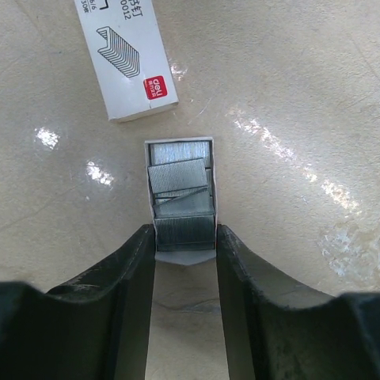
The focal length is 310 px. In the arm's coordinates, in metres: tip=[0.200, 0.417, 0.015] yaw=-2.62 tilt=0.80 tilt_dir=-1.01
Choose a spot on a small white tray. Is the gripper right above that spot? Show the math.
Small white tray: pixel (183, 257)
Spot straight below the gripper: (186, 232)
Offset right in the picture ≈ -0.001 m
Offset up in the picture ≈ -0.010 m
Picture right, in the arm's axes = (cos(yaw), sin(yaw)) = (cos(-2.62), sin(-2.62)) = (-0.867, -0.498)
Picture up, in the arm's axes = (-sin(yaw), cos(yaw)) = (0.498, -0.867)
Move = offset right × picture right + offset up × picture up = -0.001 × (-0.867, -0.498) + (-0.010) × (0.498, -0.867) = (-0.004, 0.009) m
New position = tip + move = (0.200, 0.417) + (-0.004, 0.009) = (0.196, 0.426) m
Length of the move = √((-0.004)² + 0.009²) = 0.010 m
Lined up (within 0.02 m)? 0.010 < 0.02, so yes
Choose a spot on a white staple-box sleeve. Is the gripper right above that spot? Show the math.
White staple-box sleeve: pixel (126, 59)
Spot straight below the gripper: (186, 232)
Offset right in the picture ≈ -0.023 m
Offset up in the picture ≈ 0.075 m
Picture right, in the arm's axes = (cos(yaw), sin(yaw)) = (cos(-2.62), sin(-2.62)) = (-0.867, -0.498)
Picture up, in the arm's axes = (-sin(yaw), cos(yaw)) = (0.498, -0.867)
Move = offset right × picture right + offset up × picture up = -0.023 × (-0.867, -0.498) + 0.075 × (0.498, -0.867) = (0.057, -0.054) m
New position = tip + move = (0.200, 0.417) + (0.057, -0.054) = (0.257, 0.363) m
Length of the move = √(0.057² + (-0.054)²) = 0.079 m
Lined up (within 0.02 m)? 0.079 ≥ 0.02, so no
